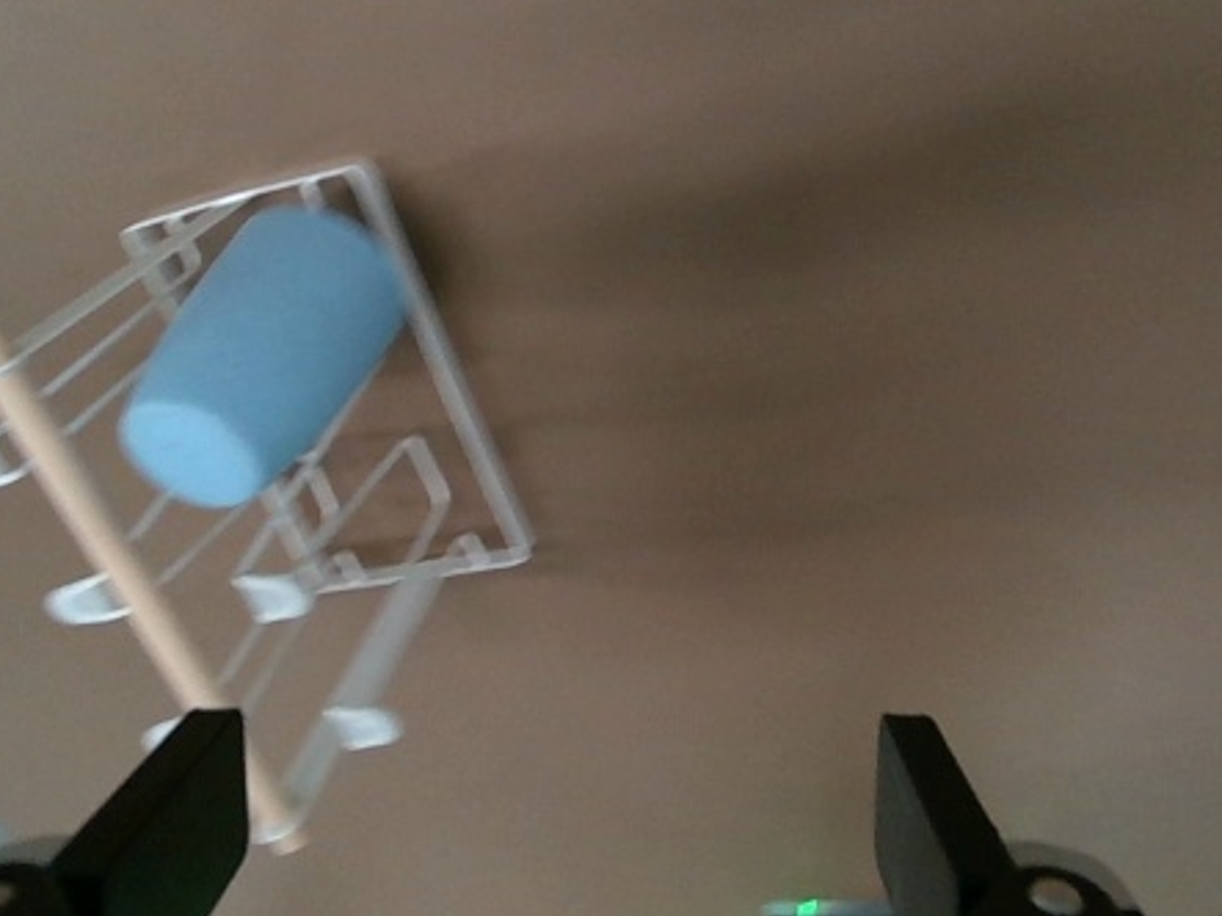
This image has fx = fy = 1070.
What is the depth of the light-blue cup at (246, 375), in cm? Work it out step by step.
True size ~ 12.7 cm
Endpoints: (158, 486), (363, 230)
Size in the image = sqrt((363 - 158)**2 + (486 - 230)**2) = 328 px
Depth = focal length * true size / size in the image = 1070 * 12.7 / 328 = 41.4 cm
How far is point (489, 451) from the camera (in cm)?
54.2
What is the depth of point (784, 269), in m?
0.465
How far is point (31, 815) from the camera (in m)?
0.797
